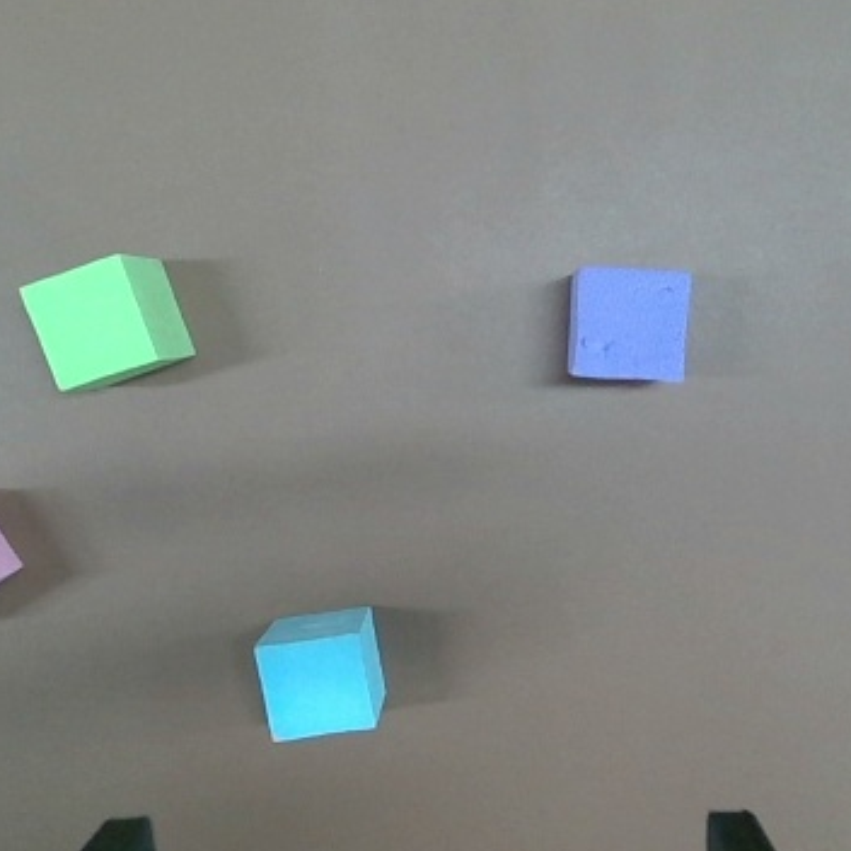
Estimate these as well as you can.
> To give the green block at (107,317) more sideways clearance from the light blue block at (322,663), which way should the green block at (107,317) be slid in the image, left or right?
Left
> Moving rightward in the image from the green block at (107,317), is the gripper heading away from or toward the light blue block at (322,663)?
Toward
